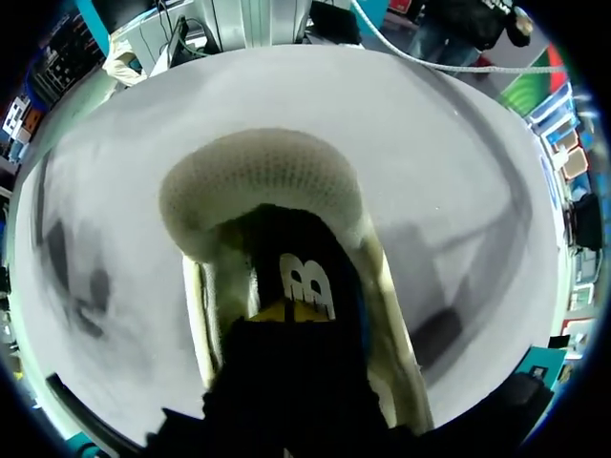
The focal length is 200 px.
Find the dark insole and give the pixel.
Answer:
(307, 279)

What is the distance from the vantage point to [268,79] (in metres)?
0.174

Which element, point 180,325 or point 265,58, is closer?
point 180,325

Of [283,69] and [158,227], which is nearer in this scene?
[158,227]

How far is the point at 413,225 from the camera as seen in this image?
15.7 centimetres

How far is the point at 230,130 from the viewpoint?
0.159 meters

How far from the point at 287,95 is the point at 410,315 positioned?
0.235 metres

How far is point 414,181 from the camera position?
6.49 inches

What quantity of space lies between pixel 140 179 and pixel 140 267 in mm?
82

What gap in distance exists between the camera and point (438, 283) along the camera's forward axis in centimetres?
14.9

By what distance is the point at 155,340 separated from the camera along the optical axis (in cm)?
12.1

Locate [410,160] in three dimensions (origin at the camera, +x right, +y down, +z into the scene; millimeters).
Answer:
(109, -66, 169)

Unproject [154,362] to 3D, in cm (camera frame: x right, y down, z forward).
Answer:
(-13.1, 12.1, 11.6)

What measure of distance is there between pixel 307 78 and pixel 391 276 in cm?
21.6

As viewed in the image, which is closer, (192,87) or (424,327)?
(424,327)

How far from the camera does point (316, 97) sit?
0.568 ft

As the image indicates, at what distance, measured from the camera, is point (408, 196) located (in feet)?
0.529

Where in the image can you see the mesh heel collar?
(259, 176)

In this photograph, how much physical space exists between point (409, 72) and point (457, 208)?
0.218 m
